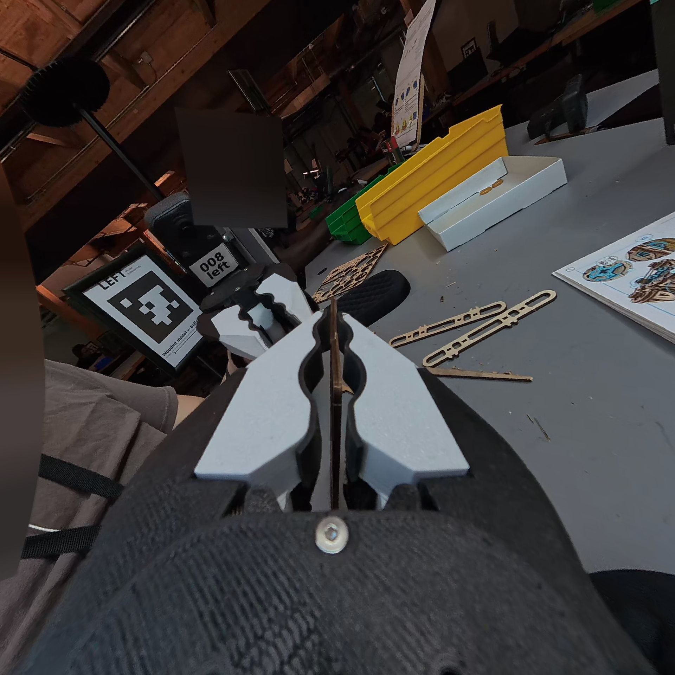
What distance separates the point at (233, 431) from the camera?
approximately 73 mm
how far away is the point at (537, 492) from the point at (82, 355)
approximately 6050 mm
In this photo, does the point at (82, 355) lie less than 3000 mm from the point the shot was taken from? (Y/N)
N
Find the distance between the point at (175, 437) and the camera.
approximately 72 mm
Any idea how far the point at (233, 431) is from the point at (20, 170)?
approximately 6285 mm
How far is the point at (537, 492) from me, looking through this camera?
approximately 60 mm
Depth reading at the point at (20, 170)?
approximately 3933 mm
